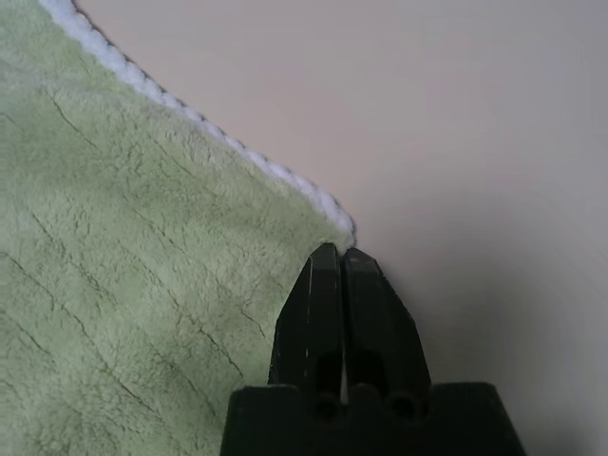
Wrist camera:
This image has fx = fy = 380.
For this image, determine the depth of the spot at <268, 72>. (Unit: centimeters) 13.6 cm
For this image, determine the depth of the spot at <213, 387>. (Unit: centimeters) 10.9 cm
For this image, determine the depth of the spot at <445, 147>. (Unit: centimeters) 12.6 cm
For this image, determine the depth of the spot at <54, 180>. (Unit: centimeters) 11.9 cm
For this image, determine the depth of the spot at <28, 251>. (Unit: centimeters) 11.6 cm
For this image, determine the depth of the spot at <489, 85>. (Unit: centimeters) 12.3 cm
